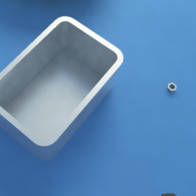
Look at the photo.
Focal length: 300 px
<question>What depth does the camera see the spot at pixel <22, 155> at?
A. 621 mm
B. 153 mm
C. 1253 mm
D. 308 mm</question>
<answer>D</answer>
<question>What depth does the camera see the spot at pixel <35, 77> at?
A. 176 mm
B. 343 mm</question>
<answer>B</answer>
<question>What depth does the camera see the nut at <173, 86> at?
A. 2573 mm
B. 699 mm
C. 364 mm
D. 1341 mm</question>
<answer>C</answer>
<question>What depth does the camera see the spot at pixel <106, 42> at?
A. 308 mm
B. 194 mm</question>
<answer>A</answer>
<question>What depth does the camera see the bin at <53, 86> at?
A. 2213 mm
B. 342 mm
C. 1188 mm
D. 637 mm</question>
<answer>B</answer>
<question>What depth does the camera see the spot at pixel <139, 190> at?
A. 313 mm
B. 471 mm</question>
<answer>A</answer>
